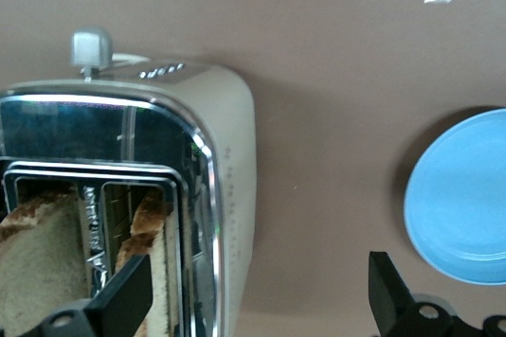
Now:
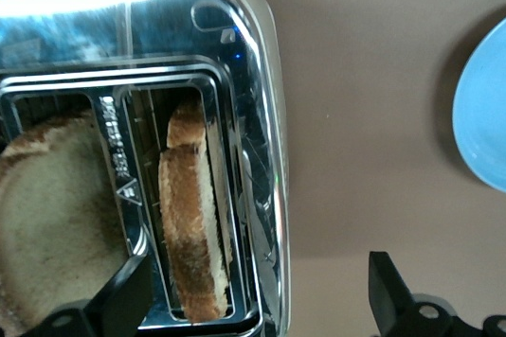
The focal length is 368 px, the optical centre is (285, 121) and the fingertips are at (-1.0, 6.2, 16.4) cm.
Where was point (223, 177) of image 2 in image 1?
[175, 258]
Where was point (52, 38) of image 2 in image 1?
[53, 139]
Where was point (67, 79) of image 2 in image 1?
[60, 169]
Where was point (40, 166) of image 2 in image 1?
[27, 237]
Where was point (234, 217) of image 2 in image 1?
[182, 289]
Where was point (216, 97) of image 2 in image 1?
[176, 196]
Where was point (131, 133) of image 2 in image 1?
[105, 214]
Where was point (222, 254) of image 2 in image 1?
[168, 320]
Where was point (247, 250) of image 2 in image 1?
[189, 318]
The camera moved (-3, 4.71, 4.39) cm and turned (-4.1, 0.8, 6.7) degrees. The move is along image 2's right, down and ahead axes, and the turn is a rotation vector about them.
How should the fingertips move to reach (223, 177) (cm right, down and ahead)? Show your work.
In image 1: (175, 258)
Lens distortion: small
Without the rotation = (175, 258) rotated by (4.1, -0.8, -6.7) degrees = (187, 241)
Parallax in y = 241 - 177 = 64 px
Pixels from centre = 241 - 121 = 120 px
Depth = (focal length * move down - pixels from centre * move ahead) / parallax = (368 * 4.71 - 120 * 4.39) / 64 = (1733.28 - 526.8) / 64 = 1206.48 / 64 = 18.9 cm
Right of the camera = (x - centre x) * depth / focal length = (223 - 285) * 18.9 / 368 = -3.2 cm
Down from the camera = (y - centre y) * depth / focal length = (177 - 121) * 18.9 / 368 = 2.9 cm
Offset = (right, down, depth) - fingertips = (-3.2, 2.9, 18.9) - (-1.0, 6.2, 16.4) = (-2.2, -3.3, 2.5) cm
Would closing now pinch that exact spot? no
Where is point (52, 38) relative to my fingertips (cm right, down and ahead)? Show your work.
In image 1: (53, 139)
Lens distortion: small
Without the rotation = (53, 139) rotated by (4.1, -0.8, -6.7) degrees = (49, 140)
Parallax in y = 140 - 38 = 102 px
Pixels from centre = 140 - 121 = 19 px
Depth = (focal length * move down - pixels from centre * move ahead) / parallax = (368 * 4.71 - 19 * 4.39) / 102 = (1733.28 - 83.41) / 102 = 1649.87 / 102 = 16.2 cm
Right of the camera: about -10.4 cm
Down from the camera: about -3.7 cm
Offset = (right, down, depth) - fingertips = (-10.4, -3.7, 16.2) - (-1.0, 6.2, 16.4) = (-9.4, -9.9, -0.2) cm
Would closing now pinch that exact spot? no
